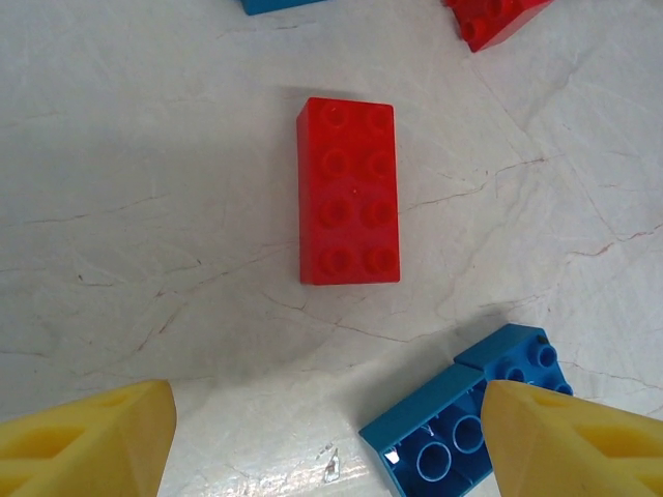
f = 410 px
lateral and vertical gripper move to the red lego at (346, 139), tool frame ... 0.3 in right, then 1.8 in up.
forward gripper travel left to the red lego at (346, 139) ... 2.9 in.
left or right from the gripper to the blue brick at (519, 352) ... Right.
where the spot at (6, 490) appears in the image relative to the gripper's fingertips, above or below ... Below.
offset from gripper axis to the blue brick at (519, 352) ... 2.9 in right, then 1.2 in down.
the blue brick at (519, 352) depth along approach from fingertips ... 2.0 in.
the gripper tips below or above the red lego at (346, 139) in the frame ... Below.
